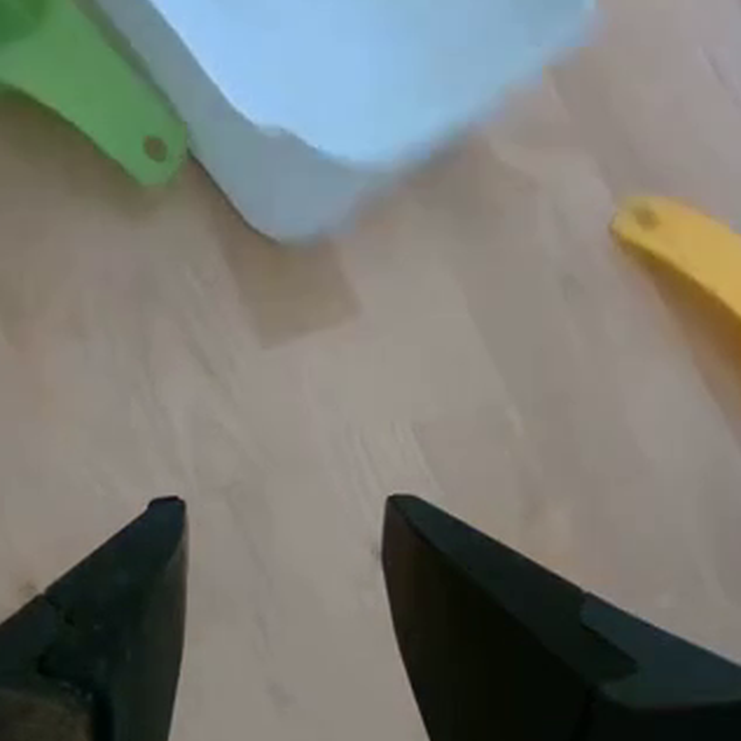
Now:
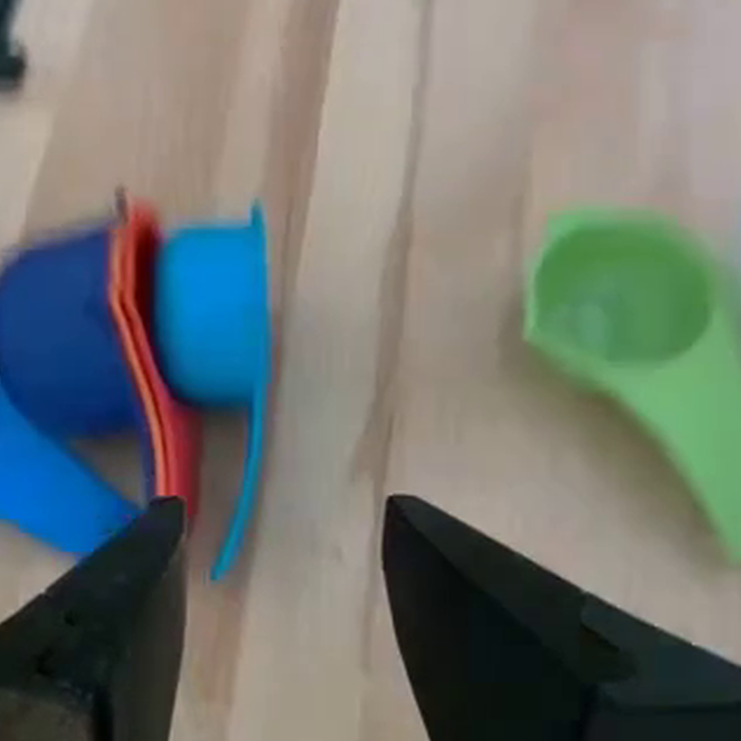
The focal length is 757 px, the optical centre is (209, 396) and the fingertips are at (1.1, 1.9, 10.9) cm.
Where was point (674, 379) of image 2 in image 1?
[41, 45]
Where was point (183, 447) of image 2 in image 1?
out of view
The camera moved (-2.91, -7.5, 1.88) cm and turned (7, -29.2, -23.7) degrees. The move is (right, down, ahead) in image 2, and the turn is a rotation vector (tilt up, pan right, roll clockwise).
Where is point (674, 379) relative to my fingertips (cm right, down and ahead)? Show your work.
Same point in image 1: (41, 45)
Lens distortion: small
Corrected for the turn = (41, 45) rotated by (-7, 29.2, 23.7) degrees = (566, 176)
Parallax in y = 176 - 379 = -203 px
Pixels from centre = 176 - 396 = -220 px
Depth = (focal length · move down - pixels from centre · move ahead) / parallax = (757 · (-7.5) - (-220) · 1.88) / (-203) = (-5677.5 - (-413.6)) / (-203) = -5263.9 / (-203) = 25.9 cm
Right of the camera = (x - centre x) · depth / focal length = (674 - 209) · 25.9 / 757 = 15.9 cm
Down from the camera = (y - centre y) · depth / focal length = (379 - 396) · 25.9 / 757 = -0.6 cm
From the fingertips = (right, down, depth) - fingertips = (15.9, -0.6, 25.9) - (1.1, 1.9, 10.9) = (14.8, -2.5, 15.0) cm
Would the fingertips close on that exact spot? no
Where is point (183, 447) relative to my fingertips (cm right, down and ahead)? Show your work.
Same point in image 1: out of view, so can't triangulate
Estimated depth ≈ 28.5 cm
Right of the camera = (x - centre x) · depth / focal length = (183 - 209) · 28.5 / 757 = -1.0 cm
Down from the camera = (y - centre y) · depth / focal length = (447 - 396) · 28.5 / 757 = 1.9 cm
From the fingertips = (right, down, depth) - fingertips = (-1.0, 1.9, 28.5) - (1.1, 1.9, 10.9) = (-2.1, 0.0, 17.6) cm
Would the fingertips close on that exact spot? no
